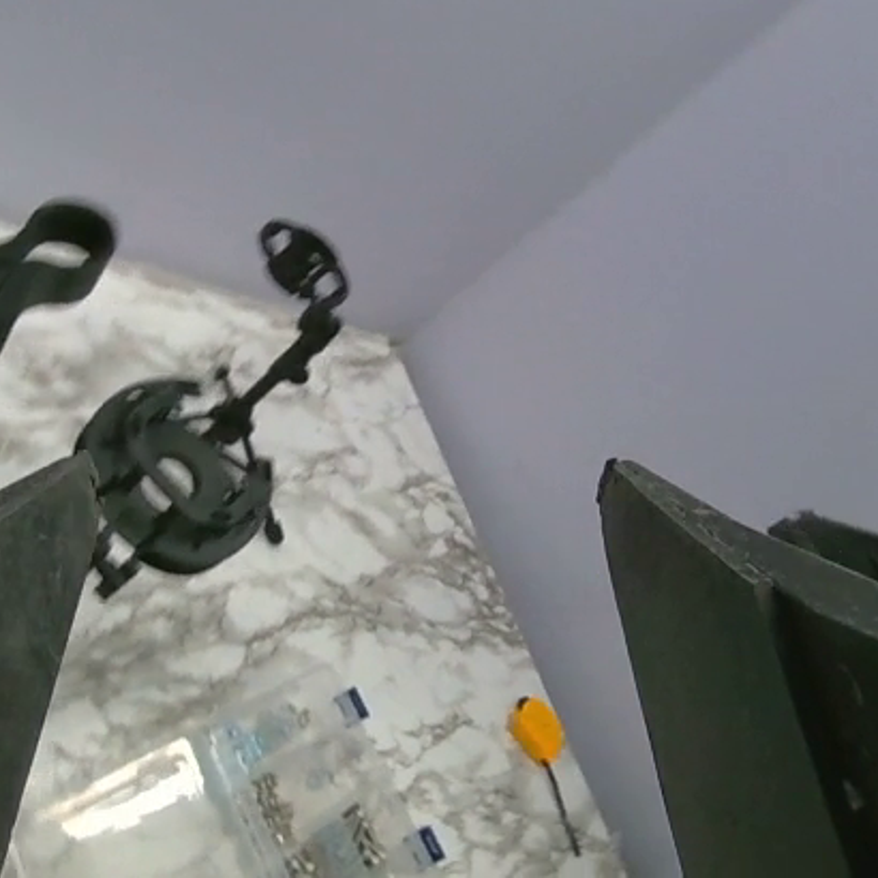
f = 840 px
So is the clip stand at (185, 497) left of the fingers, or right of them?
Left
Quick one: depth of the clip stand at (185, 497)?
42.3cm
